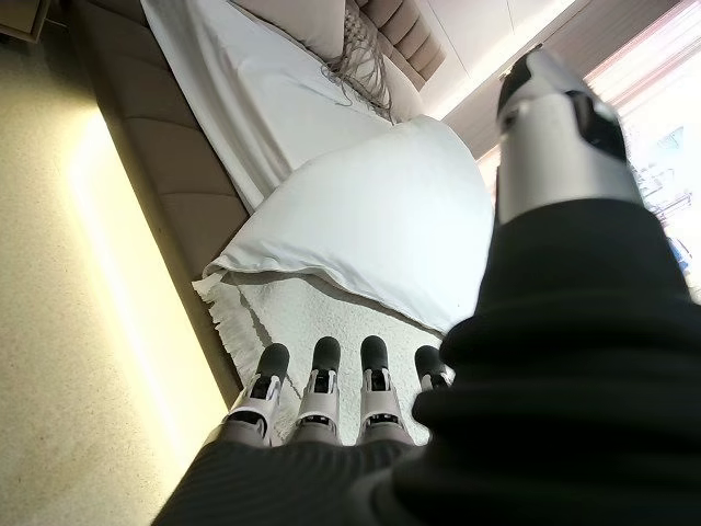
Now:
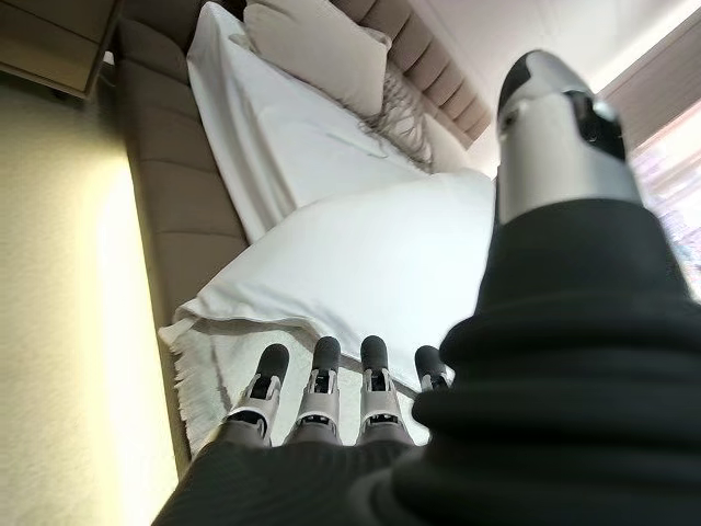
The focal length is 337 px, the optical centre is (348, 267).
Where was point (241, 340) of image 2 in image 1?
[267, 287]
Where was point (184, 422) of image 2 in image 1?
[229, 354]
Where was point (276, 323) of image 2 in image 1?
[295, 272]
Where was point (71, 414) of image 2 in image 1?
[108, 362]
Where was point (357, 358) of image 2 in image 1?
[363, 295]
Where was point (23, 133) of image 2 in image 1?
out of view
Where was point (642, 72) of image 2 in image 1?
[580, 15]
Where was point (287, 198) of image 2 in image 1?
[279, 158]
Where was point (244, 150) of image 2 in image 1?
[229, 107]
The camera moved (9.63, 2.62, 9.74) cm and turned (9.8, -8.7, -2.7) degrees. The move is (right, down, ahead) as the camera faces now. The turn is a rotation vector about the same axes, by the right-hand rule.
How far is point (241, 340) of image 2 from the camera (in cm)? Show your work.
In image 1: (267, 287)
Lens distortion: small
Corrected for the turn = (267, 287) rotated by (-9.8, 8.7, 2.7) degrees = (316, 342)
Disparity in x = 316 - 241 = 75 px
Pixels from centre = 316 - 348 = -32 px
Depth = (focal length · move right - pixels from centre · move ahead) / disparity = (337 · 9.63 - (-32) · 9.74) / 75 = (3245.31 - (-311.68)) / 75 = 3556.99 / 75 = 47.4 cm
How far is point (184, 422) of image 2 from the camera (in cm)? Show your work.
In image 1: (229, 354)
Lens distortion: small
Corrected for the turn = (229, 354) rotated by (-9.8, 8.7, 2.7) degrees = (274, 409)
Disparity in x = 274 - 184 = 90 px
Pixels from centre = 274 - 348 = -74 px
Depth = (focal length · move right - pixels from centre · move ahead) / disparity = (337 · 9.63 - (-74) · 9.74) / 90 = (3245.31 - (-720.76)) / 90 = 3966.07 / 90 = 44.1 cm
